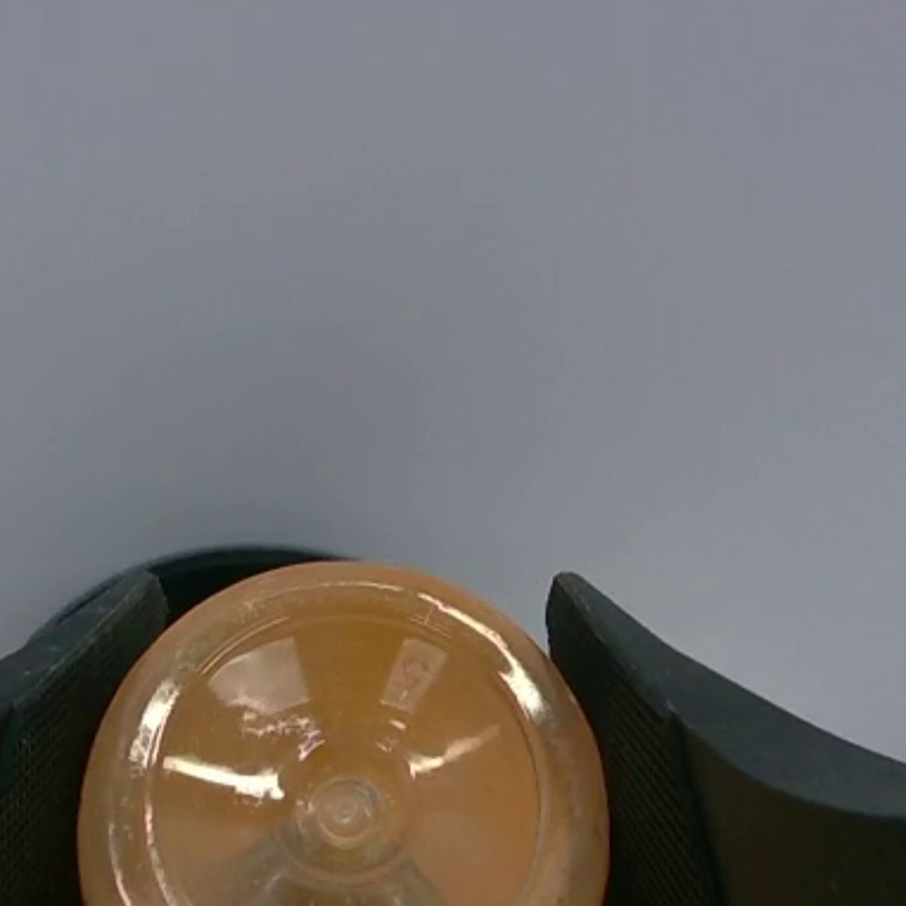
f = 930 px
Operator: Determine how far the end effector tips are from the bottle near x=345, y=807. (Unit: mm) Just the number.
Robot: 50
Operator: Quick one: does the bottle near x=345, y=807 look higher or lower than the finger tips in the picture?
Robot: lower
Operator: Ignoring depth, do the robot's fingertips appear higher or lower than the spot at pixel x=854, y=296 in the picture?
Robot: lower
